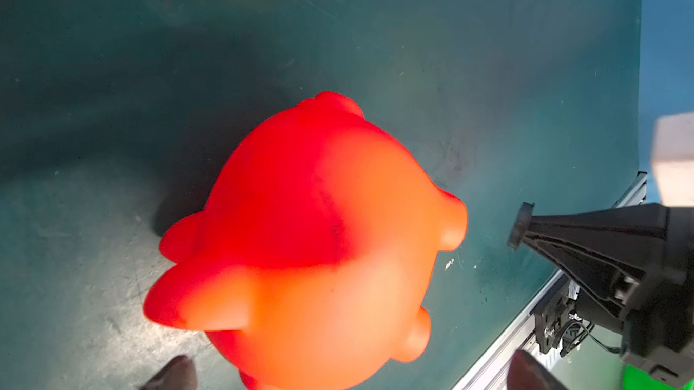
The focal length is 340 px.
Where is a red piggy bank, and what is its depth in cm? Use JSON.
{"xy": [305, 254], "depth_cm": 10.8}
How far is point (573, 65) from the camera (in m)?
0.405
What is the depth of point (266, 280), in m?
0.107
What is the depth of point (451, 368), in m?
0.335
